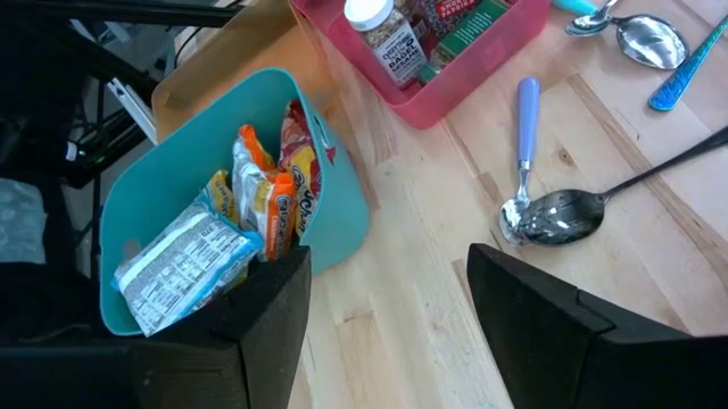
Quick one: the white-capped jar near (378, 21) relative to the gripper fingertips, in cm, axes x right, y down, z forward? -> (0.4, -17.9, 21.6)
